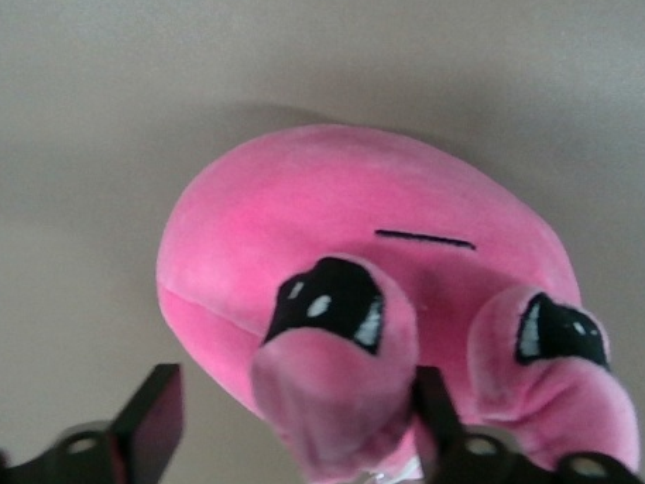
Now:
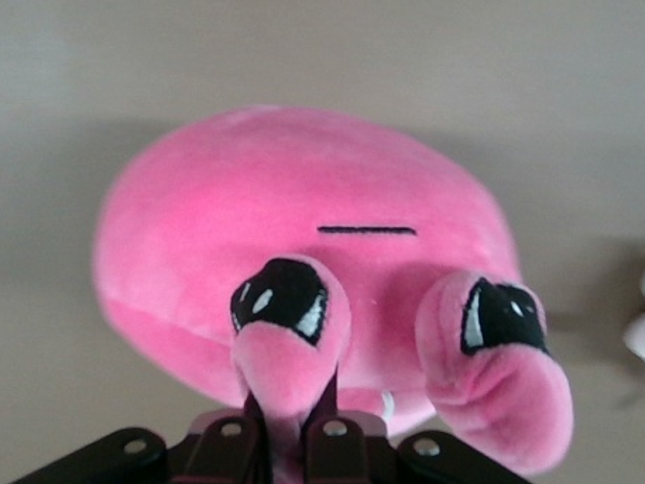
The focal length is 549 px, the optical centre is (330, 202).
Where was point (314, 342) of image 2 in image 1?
moved
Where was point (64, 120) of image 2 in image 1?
[483, 122]
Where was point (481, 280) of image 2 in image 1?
moved
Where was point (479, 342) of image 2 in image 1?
moved
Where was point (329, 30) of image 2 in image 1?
out of view
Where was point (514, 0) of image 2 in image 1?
out of view
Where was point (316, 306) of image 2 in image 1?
moved
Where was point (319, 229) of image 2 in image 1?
moved
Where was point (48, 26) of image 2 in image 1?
out of view
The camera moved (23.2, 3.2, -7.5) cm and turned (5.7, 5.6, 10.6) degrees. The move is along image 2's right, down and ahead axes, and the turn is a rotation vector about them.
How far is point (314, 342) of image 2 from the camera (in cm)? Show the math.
Match in image 1: it moved, so can't triangulate
Estimated depth ≈ 14.0 cm
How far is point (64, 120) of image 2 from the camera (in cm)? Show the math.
Match in image 1: (483, 122)
Lens distortion: small
With the camera's turn undone = (483, 122) rotated by (-5.7, -5.6, -10.6) degrees = (414, 157)
Parallax in x = 414 - 64 = 350 px
Pixels from centre = 414 - 330 = 84 px
Depth = (focal length * move right - pixels from centre * move ahead) / parallax = (549 * 23.2 - 84 * (-7.5)) / 350 = (12736.8 - (-630)) / 350 = 13366.8 / 350 = 38.2 cm
